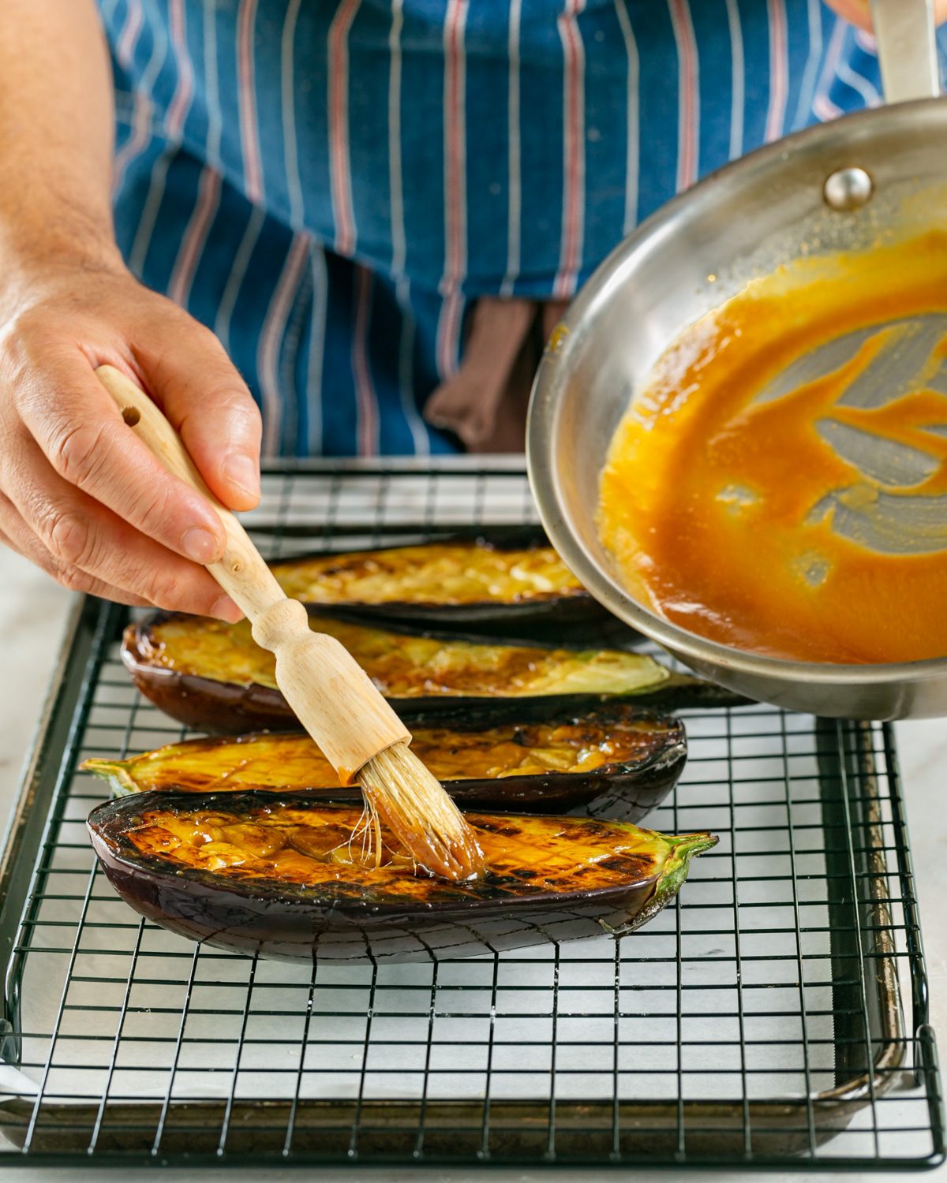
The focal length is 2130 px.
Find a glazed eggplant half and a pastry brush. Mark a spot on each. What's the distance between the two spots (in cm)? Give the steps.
Glazed eggplant half: at (373, 892), depth ≈ 66.7 cm
Pastry brush: at (320, 674), depth ≈ 68.3 cm
Offset in the image plane ≈ 7.0 cm
Depth offset = 68.3 - 66.7 = 1.6 cm
Distance = √(offset in the image plane² + depth offset²) = √(7.0² + 1.6²) = 7.2 cm
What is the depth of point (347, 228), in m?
0.98
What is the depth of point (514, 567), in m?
0.85
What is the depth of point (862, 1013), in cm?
66.0
